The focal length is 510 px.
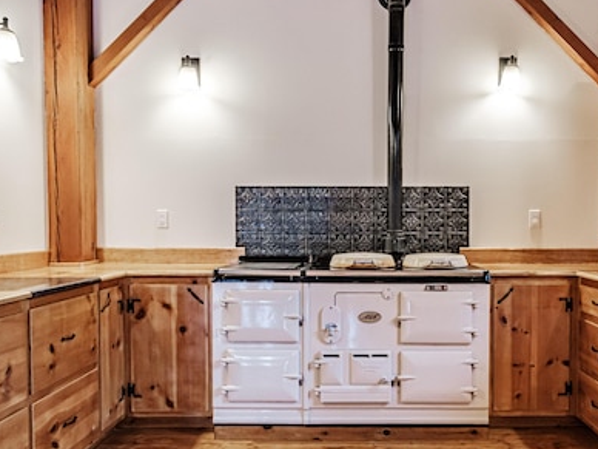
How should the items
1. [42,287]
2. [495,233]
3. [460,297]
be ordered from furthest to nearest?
[495,233] → [460,297] → [42,287]

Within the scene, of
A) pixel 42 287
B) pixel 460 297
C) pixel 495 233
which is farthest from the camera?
pixel 495 233

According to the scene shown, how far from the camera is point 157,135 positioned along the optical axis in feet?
10.8

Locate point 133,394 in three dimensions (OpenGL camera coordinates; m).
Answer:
(-0.86, -0.89, -2.91)

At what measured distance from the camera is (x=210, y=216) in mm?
3292

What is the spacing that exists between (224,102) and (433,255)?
1.60 m

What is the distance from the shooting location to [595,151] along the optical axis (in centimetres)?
297

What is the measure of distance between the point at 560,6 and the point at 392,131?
1.33 metres

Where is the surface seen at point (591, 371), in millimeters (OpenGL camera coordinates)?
(1484, -745, -2479)

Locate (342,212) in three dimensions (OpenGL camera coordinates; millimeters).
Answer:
(282, 80, -3174)

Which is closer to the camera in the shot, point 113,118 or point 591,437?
point 591,437

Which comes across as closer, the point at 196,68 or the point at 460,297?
the point at 460,297

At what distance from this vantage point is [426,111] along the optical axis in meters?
3.10

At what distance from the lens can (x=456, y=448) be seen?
252 cm

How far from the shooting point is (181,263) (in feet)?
10.8

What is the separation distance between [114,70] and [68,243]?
109 centimetres

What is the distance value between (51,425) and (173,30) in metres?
2.26

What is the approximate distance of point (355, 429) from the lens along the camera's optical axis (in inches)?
108

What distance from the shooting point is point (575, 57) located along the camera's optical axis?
9.38ft

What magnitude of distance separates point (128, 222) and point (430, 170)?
1.92 m

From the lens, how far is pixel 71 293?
7.76 feet

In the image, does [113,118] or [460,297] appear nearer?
[460,297]

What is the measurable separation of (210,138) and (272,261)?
88 centimetres
